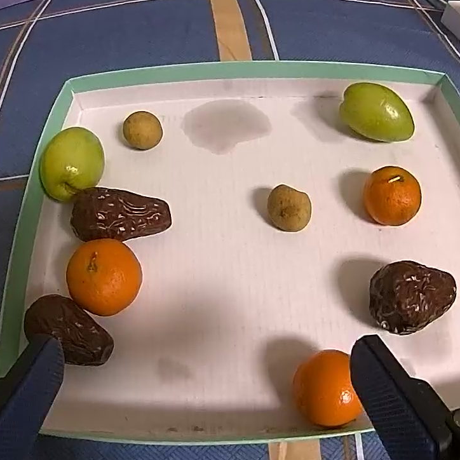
Q1. From the wrist camera view, can you tell which is longer in reality, the green apple or the small tan longan?
A1. The green apple

Q2. Across the image, toward the green apple, which way does the wrinkled dark date at [412, 297] need to go? Left or right?
A2. Left

Q3. the move from the wrinkled dark date at [412, 297] to the small tan longan at [142, 130] in camera left/right, up/down, forward/back? Roughly is fine.
A3. 0.14 m left, then 0.09 m up, then 0.07 m forward

Q4. Right or left: which way would the green mango-shaped fruit at [375, 112] need to move to be horizontally centred in the frame?
A4. Left

Q5. in the picture, is the green apple down or up relative to the wrinkled dark date at [412, 297]?
A5. Up

Q6. To put the small orange at [391, 195] where the green apple is, should it go right or left in the photo?
A6. Left

Q7. To be placed on the long brown date at [120, 214], does the wrinkled dark date at [412, 297] have to go down or up in the frame?
A7. Up

Q8. Regarding the picture, is the small orange at [391, 195] down or up from the wrinkled dark date at [412, 297]?
A8. Up

